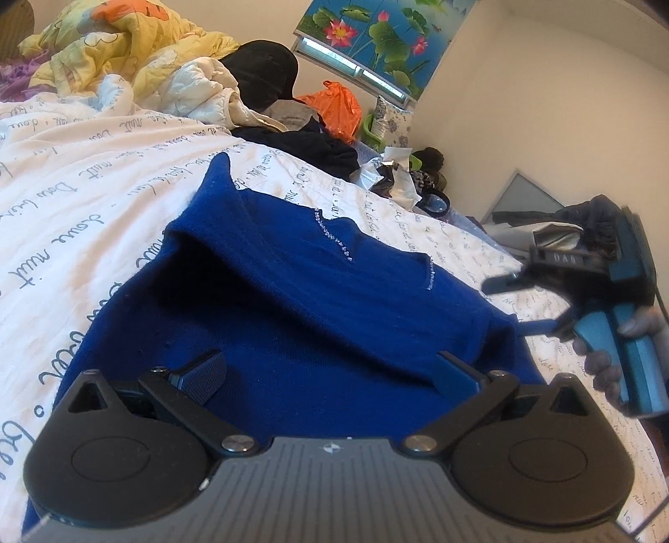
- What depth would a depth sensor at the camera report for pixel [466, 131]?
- 2.45 m
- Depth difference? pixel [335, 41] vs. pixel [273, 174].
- 1.26 m
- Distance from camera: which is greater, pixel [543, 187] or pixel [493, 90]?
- pixel [493, 90]
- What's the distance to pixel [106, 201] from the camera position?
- 0.20 m
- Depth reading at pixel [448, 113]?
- 2.51 m
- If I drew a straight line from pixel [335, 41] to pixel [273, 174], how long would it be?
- 1.97 m
